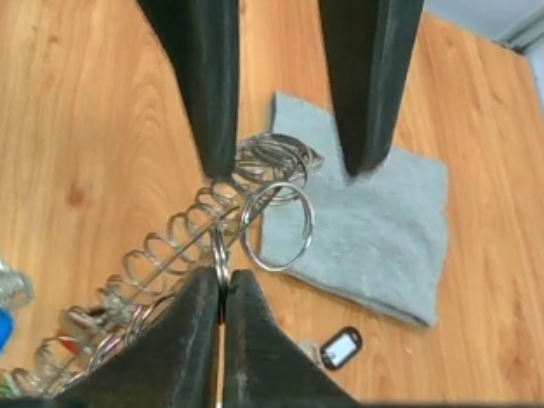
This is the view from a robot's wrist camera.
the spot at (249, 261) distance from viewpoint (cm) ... 52.2
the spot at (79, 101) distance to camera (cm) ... 49.7
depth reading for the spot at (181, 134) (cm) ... 53.7
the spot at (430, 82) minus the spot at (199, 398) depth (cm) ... 68.2
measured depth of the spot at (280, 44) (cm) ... 64.9
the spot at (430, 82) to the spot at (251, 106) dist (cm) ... 26.6
